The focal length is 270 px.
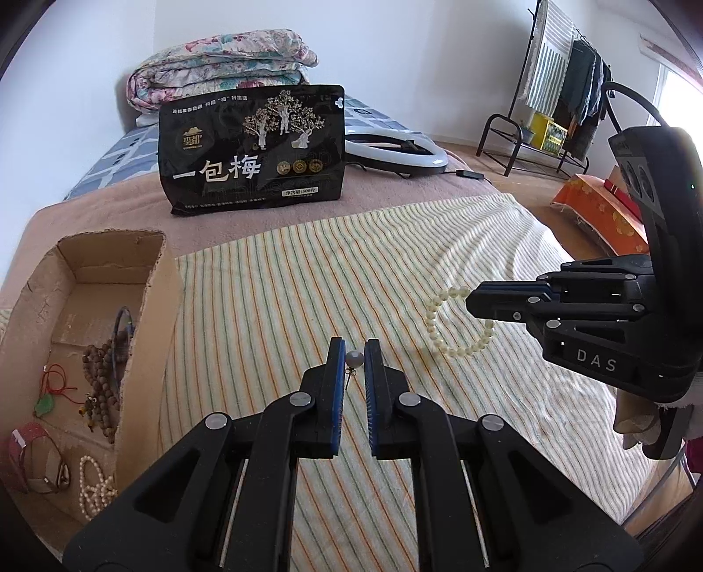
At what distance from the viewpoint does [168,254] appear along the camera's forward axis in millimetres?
171

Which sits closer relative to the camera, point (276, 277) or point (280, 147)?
point (276, 277)

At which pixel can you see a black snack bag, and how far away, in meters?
(255, 149), 0.283 meters

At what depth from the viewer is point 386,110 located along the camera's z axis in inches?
59.04

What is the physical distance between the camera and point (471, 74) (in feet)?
4.629

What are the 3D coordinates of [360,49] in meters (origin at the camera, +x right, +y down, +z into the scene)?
(0.049, -1.309, 1.144)

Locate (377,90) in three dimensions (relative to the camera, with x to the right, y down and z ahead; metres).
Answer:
(0.156, -1.150, 1.377)

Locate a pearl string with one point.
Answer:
(94, 489)

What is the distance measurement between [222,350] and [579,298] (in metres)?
0.251

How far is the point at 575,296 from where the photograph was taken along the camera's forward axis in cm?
12.8

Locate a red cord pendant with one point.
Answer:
(47,399)

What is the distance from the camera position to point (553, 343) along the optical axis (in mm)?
90

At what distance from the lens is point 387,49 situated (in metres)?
1.181

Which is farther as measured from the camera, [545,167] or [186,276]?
[545,167]

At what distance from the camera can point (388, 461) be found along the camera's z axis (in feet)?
0.476

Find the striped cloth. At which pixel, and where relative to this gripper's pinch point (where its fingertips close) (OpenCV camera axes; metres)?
(273, 308), offset (-0.066, -0.009, 0.088)

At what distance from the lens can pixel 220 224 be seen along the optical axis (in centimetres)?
28.9

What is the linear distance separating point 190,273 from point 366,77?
1.612 meters

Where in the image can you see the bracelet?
[458, 350]

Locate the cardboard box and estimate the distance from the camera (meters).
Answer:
[145, 334], 0.129 meters

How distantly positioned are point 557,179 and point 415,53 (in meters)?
1.783

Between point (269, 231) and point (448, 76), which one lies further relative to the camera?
point (448, 76)

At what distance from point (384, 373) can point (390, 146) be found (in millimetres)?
557
